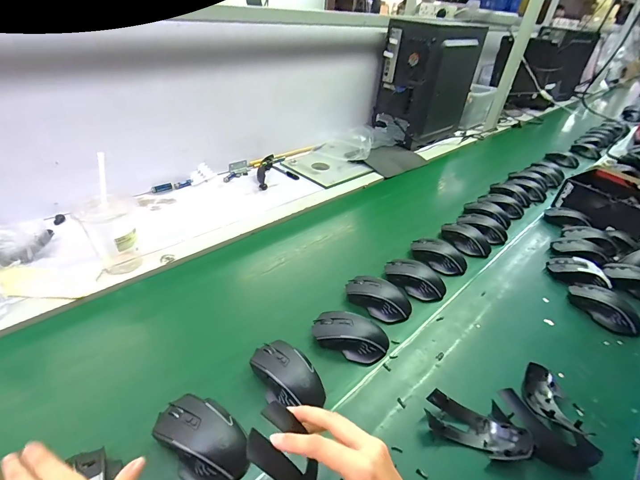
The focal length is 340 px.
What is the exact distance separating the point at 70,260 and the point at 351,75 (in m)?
0.95

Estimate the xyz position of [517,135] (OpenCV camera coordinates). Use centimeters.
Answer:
(86.3, -45.8, 150.6)

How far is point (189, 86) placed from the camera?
31.95 inches

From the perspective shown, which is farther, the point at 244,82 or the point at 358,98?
the point at 358,98

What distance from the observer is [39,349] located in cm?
63.5

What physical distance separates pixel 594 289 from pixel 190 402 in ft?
2.42

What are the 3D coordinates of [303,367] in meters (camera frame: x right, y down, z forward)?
(-0.022, 0.171, 0.463)

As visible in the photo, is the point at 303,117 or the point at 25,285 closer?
the point at 25,285

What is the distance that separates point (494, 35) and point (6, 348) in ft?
6.16

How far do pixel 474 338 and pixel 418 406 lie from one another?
17.5cm

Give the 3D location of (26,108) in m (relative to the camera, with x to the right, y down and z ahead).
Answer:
(-0.543, -0.244, 0.637)

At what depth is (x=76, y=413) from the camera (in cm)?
69.1

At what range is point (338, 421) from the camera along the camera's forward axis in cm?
30.3

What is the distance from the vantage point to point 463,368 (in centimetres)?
52.5

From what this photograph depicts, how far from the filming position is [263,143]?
104.9cm

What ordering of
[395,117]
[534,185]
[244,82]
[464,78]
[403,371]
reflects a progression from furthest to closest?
[464,78]
[395,117]
[534,185]
[244,82]
[403,371]

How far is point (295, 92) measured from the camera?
3.467 ft

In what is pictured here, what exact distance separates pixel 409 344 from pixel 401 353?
0.02 metres

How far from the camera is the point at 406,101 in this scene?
1122mm

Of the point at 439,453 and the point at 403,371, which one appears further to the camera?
the point at 403,371

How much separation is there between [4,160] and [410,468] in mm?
849

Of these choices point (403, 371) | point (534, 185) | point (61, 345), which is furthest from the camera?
point (534, 185)

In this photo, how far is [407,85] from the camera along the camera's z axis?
3.561 feet
